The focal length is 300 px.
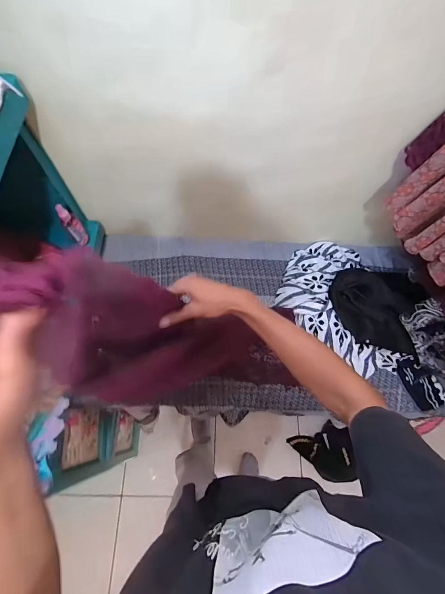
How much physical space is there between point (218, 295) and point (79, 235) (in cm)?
50.7

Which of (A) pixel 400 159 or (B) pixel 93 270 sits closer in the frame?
(B) pixel 93 270

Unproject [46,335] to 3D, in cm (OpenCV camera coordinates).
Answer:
(-15.4, 3.4, 26.3)

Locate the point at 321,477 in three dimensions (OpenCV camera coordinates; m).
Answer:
(0.437, 0.800, 1.329)

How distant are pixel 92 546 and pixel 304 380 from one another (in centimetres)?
129.4

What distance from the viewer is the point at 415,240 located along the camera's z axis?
0.652 metres

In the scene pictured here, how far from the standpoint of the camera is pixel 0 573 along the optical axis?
277mm

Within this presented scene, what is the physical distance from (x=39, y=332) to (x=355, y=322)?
75.3 cm

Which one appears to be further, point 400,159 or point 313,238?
point 313,238

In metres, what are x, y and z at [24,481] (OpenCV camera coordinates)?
(-0.193, 0.180, 0.293)

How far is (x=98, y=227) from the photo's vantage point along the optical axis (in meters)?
0.882

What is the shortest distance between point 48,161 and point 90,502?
1.304 metres

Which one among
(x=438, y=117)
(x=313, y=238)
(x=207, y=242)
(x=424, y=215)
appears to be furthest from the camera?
(x=207, y=242)

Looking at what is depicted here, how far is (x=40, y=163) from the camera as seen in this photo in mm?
653

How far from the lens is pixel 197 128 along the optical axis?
86.2cm

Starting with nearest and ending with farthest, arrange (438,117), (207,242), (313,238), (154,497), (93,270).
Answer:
(93,270) < (438,117) < (313,238) < (207,242) < (154,497)

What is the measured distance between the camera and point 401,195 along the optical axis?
0.625 metres

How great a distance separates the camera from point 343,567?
0.244 m

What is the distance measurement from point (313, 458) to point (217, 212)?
1164 millimetres

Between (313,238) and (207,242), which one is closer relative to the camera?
(313,238)

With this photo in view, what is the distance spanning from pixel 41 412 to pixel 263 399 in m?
0.510

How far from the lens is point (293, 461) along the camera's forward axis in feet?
4.572

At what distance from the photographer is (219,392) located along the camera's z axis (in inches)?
30.38
